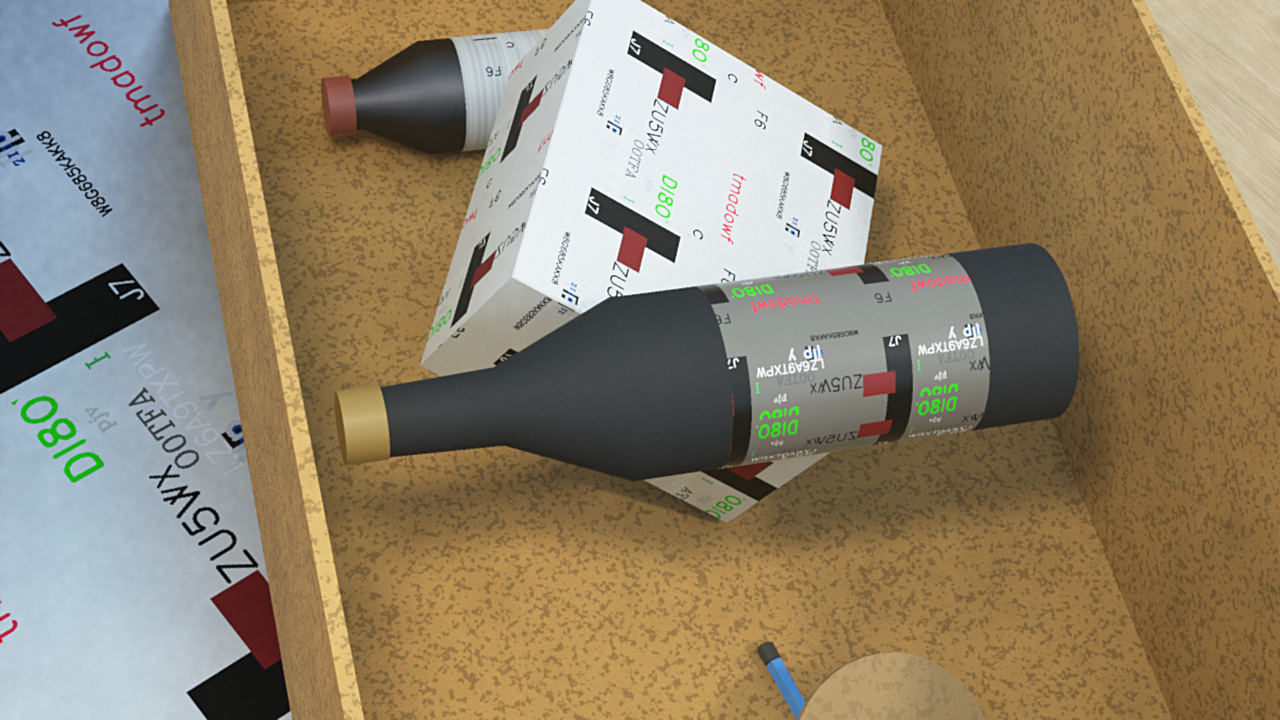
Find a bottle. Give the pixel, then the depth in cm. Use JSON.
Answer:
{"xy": [755, 370], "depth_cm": 86.0}

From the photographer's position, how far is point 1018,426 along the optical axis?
1081 mm

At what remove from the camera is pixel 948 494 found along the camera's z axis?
1052 millimetres

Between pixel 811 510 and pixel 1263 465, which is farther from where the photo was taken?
pixel 811 510

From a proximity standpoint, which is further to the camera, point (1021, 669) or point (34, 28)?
point (34, 28)

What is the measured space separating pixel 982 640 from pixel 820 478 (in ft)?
0.360

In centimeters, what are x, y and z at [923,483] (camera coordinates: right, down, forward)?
(13.8, 6.0, 105.4)

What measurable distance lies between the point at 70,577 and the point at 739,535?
0.306 metres

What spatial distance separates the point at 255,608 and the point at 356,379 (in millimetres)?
130

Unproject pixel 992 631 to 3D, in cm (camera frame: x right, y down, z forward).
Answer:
(16.5, 12.7, 101.2)

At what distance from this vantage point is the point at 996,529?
104.4 centimetres

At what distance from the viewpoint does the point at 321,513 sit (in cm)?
75.1

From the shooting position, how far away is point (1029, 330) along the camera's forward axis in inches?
34.94

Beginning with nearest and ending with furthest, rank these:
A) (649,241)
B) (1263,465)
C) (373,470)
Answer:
(1263,465)
(649,241)
(373,470)

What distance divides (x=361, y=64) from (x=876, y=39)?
289 mm

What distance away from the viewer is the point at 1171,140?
0.932 metres

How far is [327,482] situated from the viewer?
1.009 meters

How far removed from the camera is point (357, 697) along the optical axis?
0.714m
